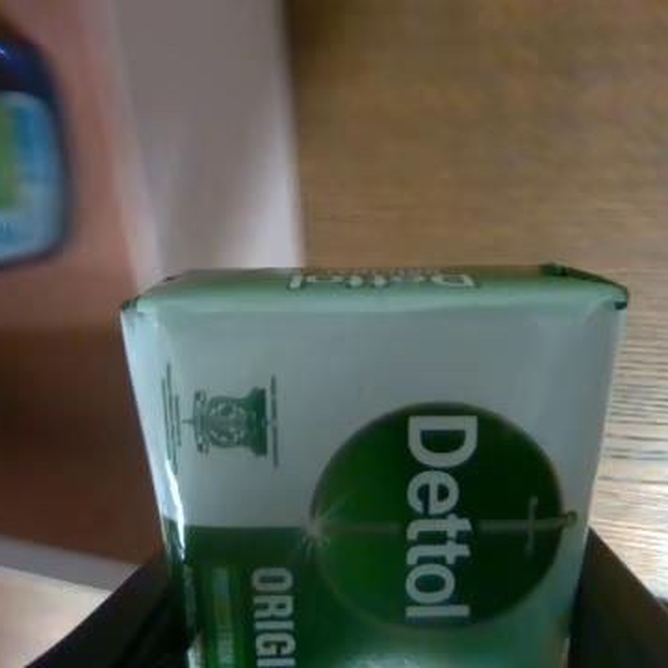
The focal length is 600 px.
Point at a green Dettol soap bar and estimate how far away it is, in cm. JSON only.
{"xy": [373, 399], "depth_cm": 6.4}
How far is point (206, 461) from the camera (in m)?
0.066
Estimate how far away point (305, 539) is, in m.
0.068
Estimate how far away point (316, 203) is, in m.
0.222
